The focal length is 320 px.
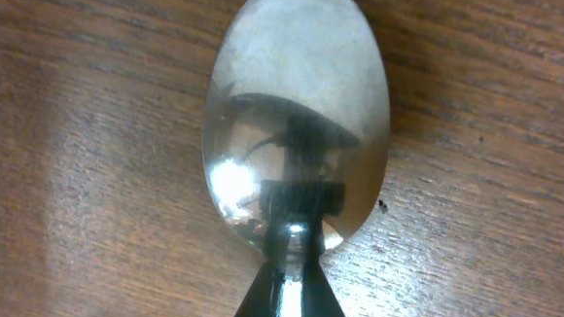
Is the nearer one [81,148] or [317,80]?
[317,80]

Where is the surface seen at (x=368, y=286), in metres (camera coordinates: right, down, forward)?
(0.026, 0.039, 0.094)

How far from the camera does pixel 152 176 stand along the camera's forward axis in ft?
0.299

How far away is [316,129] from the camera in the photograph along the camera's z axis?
2.80 inches

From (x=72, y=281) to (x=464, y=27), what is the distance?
13.8cm

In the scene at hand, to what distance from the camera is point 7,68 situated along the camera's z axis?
0.086m

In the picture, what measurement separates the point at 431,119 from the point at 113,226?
0.097 meters

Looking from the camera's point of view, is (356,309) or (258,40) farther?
(356,309)

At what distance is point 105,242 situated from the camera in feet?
0.328

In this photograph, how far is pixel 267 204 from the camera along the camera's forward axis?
0.077 m

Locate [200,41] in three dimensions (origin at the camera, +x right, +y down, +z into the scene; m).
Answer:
(-0.020, -0.029, 0.078)

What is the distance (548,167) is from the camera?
7.8cm

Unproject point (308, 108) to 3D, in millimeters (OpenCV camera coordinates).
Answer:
(6, -11, 70)

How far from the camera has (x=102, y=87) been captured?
0.084 m

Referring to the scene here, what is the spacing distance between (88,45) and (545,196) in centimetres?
12.5

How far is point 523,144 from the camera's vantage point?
3.03 inches

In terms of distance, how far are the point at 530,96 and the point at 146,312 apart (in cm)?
13.0

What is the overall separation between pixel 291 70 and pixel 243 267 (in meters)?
0.062

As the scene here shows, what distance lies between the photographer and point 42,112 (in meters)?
0.089

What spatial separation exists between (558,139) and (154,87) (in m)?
0.103
